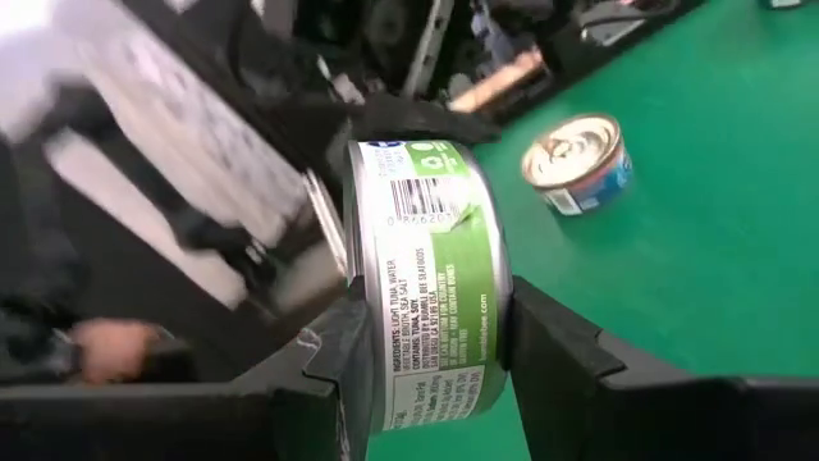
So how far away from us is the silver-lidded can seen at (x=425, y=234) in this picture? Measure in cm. Approximately 9.5 cm.
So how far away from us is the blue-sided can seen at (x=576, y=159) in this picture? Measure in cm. Approximately 34.4 cm.
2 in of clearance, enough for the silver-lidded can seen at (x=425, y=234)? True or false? True.
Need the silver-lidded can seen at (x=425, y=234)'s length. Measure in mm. Approximately 71 mm.
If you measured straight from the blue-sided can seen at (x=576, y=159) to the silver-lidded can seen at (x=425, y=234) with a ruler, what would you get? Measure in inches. Approximately 11.4 in.
